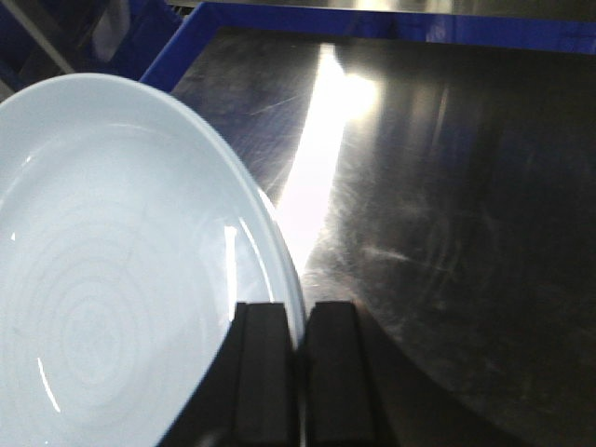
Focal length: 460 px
Can you tell how far the spot at column 438, row 295 is from the camera?
A: 7.0 inches
B: 13.5 inches
Answer: B
How far off is the spot at column 194, row 127 from the spot at column 438, row 295?
A: 10.3 inches
B: 6.5 inches
Answer: A
Less than 22 inches between the lens and the spot at column 555, row 288?
A: Yes
B: No
Answer: A
How much is the distance from the spot at column 380, row 179 to the spot at column 229, row 268?
A: 43.3 inches
B: 11.5 inches
C: 17.9 inches
D: 27.8 inches
Answer: B
Could you work out the distance between the spot at column 369, row 98 and the spot at column 184, row 84?
A: 6.5 inches
B: 9.4 inches
C: 3.1 inches
D: 4.5 inches
Answer: B
Is the spot at column 229, row 268 more in the foreground than the spot at column 184, row 84?
A: Yes
B: No
Answer: A
Quick one: the spot at column 380, row 179 or the spot at column 369, row 98, which is farther out from the camera?
A: the spot at column 369, row 98
B: the spot at column 380, row 179
Answer: A
Tell me the distance from the viewpoint to the spot at column 194, row 127.
A: 5.5 inches
B: 2.6 inches
Answer: A
